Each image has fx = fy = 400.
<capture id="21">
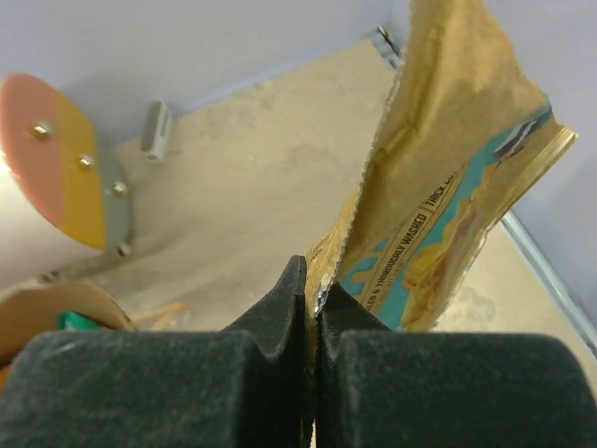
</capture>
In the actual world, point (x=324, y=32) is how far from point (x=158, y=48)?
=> 11.2 inches
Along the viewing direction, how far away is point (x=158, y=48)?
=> 24.0 inches
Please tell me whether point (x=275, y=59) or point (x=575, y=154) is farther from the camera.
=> point (x=275, y=59)
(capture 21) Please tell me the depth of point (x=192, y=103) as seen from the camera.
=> 28.0 inches
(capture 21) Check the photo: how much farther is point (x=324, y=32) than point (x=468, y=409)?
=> 26.3 inches
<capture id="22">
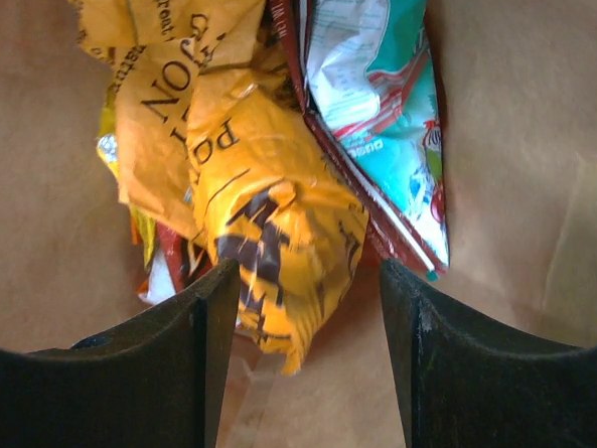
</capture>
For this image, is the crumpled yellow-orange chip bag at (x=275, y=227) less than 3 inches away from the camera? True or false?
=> false
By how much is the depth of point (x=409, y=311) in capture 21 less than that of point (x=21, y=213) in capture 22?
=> 1.9 inches
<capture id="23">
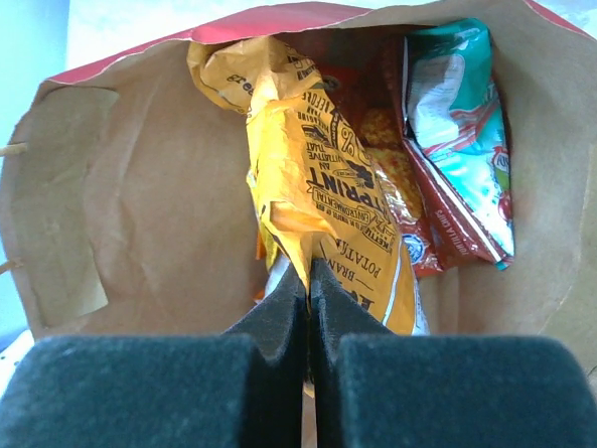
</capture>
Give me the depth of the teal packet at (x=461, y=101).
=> 9.2 inches
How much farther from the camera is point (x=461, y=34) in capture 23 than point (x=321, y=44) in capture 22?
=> 2.1 inches
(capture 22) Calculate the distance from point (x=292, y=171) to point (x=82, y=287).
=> 8.4 inches
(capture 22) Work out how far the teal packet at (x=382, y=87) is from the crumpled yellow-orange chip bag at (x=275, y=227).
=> 2.9 inches
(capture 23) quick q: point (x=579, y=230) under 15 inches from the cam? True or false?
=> true
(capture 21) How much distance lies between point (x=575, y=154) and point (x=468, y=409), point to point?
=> 19.7 inches
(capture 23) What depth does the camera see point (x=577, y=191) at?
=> 6.9 inches
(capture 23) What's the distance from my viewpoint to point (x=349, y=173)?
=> 7.0 inches
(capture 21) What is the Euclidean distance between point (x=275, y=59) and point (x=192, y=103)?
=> 6.6 inches
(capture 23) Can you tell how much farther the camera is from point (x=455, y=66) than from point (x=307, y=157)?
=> 2.4 inches
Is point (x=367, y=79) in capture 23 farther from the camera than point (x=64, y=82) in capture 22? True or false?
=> true
